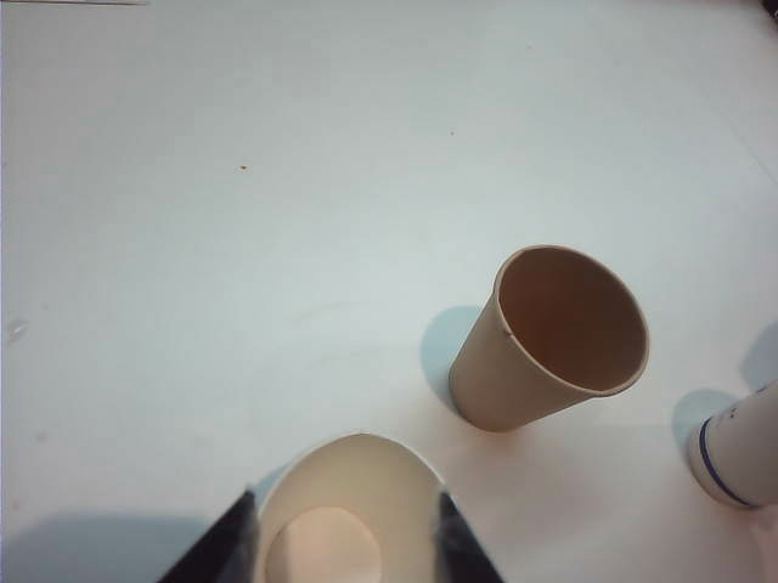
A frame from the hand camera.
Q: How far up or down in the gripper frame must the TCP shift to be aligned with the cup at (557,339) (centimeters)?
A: Down: 8.9 cm.
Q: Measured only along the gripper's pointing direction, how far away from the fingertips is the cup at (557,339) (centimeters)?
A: 18.8 cm.
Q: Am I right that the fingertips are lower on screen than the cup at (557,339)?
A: Yes.
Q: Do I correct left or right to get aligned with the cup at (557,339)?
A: Right.
